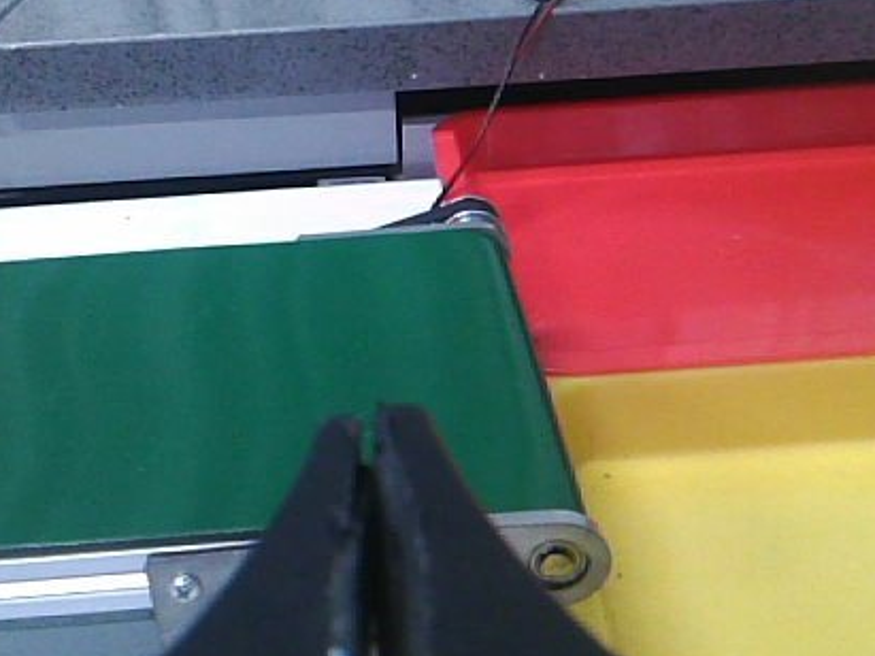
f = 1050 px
Question: In the camera on the hand, the yellow tray at x=824, y=529 is how much up or down from the gripper center line?
Answer: down by 5.8 in

Question: From fingertips to the red tray at x=744, y=226, what's the distance?
Answer: approximately 17.7 in

Question: What is the lateral distance, with direction, from the gripper tips to the yellow tray at x=824, y=529?
Answer: right by 5.7 in

Question: Estimate how far from the lens the yellow tray at x=824, y=529 is.
Answer: approximately 13.5 in

